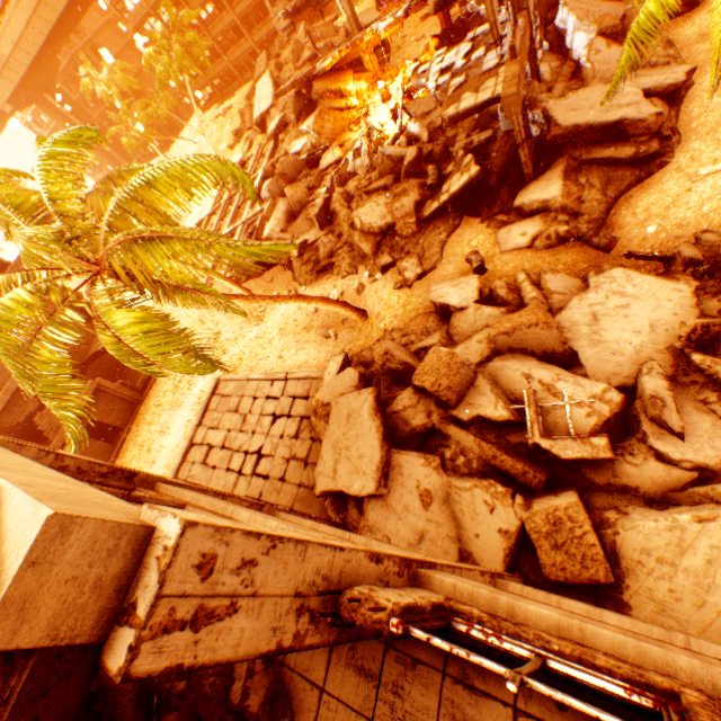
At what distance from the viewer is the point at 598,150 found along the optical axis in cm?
1184

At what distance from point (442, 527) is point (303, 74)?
27266mm

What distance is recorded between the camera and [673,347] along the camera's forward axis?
827cm

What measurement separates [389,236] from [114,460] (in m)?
20.5

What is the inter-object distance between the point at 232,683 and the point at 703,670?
154 inches

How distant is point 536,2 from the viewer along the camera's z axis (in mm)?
15484

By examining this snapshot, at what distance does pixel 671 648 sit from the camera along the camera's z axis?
8.38 ft

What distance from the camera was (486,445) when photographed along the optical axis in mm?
8406

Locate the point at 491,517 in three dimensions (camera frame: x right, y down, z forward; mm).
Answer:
(2763, 3309, 7590)

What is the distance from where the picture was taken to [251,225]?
24.4 metres

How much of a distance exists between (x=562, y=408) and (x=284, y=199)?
20.8 meters

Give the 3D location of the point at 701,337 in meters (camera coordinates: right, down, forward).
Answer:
(7.33, -0.50, 7.75)

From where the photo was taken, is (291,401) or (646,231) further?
(291,401)

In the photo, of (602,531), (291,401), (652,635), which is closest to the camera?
(652,635)

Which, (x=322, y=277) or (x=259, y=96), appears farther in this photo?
(x=259, y=96)

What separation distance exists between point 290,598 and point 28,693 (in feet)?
3.75

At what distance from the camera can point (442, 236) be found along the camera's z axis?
14.8 meters

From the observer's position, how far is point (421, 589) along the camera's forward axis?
309cm

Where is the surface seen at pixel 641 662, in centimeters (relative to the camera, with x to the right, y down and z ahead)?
(188, 202, 241)

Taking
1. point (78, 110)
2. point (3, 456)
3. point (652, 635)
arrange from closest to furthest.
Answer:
point (3, 456), point (652, 635), point (78, 110)

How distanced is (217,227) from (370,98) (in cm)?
1587

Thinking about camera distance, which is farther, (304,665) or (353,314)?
(353,314)

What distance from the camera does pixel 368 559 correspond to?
2789 mm
